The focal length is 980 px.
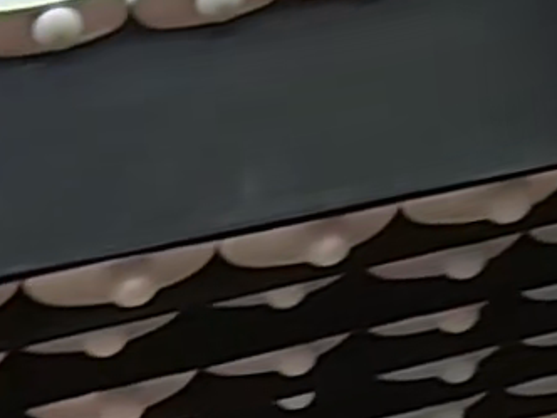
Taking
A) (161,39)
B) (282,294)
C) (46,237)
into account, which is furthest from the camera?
(161,39)

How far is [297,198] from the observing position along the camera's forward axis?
29.0 cm

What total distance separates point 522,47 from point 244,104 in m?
0.102

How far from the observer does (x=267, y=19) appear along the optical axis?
365 mm

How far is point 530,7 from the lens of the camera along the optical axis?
0.374 m

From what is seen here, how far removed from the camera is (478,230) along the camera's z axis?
1.045ft

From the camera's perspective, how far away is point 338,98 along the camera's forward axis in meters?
0.322

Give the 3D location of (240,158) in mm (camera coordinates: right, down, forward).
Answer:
(-12, -15, 301)

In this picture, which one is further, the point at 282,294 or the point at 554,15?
the point at 554,15

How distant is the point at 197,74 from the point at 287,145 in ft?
0.170

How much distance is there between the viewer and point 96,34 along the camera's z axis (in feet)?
1.149

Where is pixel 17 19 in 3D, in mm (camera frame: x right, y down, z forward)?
(-93, -68, 340)

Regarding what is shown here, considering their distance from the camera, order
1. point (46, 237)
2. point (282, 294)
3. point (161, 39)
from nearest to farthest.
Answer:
1. point (46, 237)
2. point (282, 294)
3. point (161, 39)

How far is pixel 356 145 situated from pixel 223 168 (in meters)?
0.042

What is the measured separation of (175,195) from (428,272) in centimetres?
9.4

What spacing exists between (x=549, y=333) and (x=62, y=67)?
0.205 m

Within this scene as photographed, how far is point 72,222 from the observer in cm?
28.5

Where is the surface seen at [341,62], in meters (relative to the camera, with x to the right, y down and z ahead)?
(0.021, -0.050, 0.338)

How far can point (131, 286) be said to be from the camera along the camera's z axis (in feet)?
0.910

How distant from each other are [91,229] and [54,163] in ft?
0.111

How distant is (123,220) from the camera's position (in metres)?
0.286

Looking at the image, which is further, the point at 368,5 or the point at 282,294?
the point at 368,5

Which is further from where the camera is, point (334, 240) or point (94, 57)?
point (94, 57)
